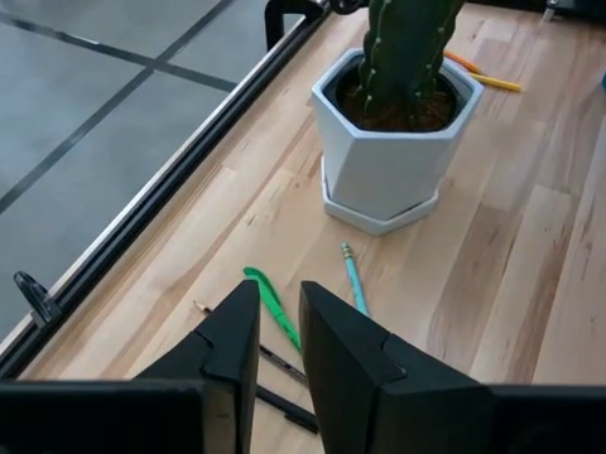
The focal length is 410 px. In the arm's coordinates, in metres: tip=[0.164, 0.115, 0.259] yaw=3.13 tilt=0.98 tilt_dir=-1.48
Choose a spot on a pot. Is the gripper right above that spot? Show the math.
Pot: at (384, 168)
Where the gripper would land: (313, 452)
Offset right in the picture ≈ 0.083 m
Offset up in the picture ≈ 0.206 m
Picture right, in the arm's axes = (cos(yaw), sin(yaw)) = (cos(3.13), sin(3.13)) = (-1.000, 0.012)
Picture up, in the arm's axes = (-sin(yaw), cos(yaw)) = (-0.012, -1.000)
Move = offset right * picture right + offset up * picture up = 0.083 * (-1.000, 0.012) + 0.206 * (-0.012, -1.000) = (-0.085, -0.205) m
New position = tip + move = (0.164, 0.115) + (-0.085, -0.205) = (0.079, -0.090) m
Distance to move = sqrt((-0.085)^2 + (-0.205)^2) = 0.222 m
Lined up (within 0.02 m)? 0.222 >= 0.02, so no
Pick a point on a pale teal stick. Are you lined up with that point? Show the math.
Pale teal stick: at (344, 245)
Where the gripper would land: (313, 452)
Offset right in the picture ≈ 0.049 m
Offset up in the picture ≈ 0.194 m
Picture right, in the arm's axes = (cos(yaw), sin(yaw)) = (cos(3.13), sin(3.13)) = (-1.000, 0.012)
Picture up, in the arm's axes = (-sin(yaw), cos(yaw)) = (-0.012, -1.000)
Move = offset right * picture right + offset up * picture up = 0.049 * (-1.000, 0.012) + 0.194 * (-0.012, -1.000) = (-0.051, -0.193) m
New position = tip + move = (0.164, 0.115) + (-0.051, -0.193) = (0.113, -0.078) m
Distance to move = sqrt((-0.051)^2 + (-0.193)^2) = 0.200 m
Lined up (within 0.02 m)? 0.200 >= 0.02, so no
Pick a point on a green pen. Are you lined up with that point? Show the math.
Green pen: at (274, 304)
Where the gripper would land: (313, 452)
Offset right in the picture ≈ -0.026 m
Offset up in the picture ≈ 0.128 m
Picture right, in the arm's axes = (cos(yaw), sin(yaw)) = (cos(3.13), sin(3.13)) = (-1.000, 0.012)
Picture up, in the arm's axes = (-sin(yaw), cos(yaw)) = (-0.012, -1.000)
Move = offset right * picture right + offset up * picture up = -0.026 * (-1.000, 0.012) + 0.128 * (-0.012, -1.000) = (0.024, -0.128) m
New position = tip + move = (0.164, 0.115) + (0.024, -0.128) = (0.188, -0.013) m
Distance to move = sqrt(0.024^2 + (-0.128)^2) = 0.130 m
Lined up (within 0.02 m)? 0.130 >= 0.02, so no
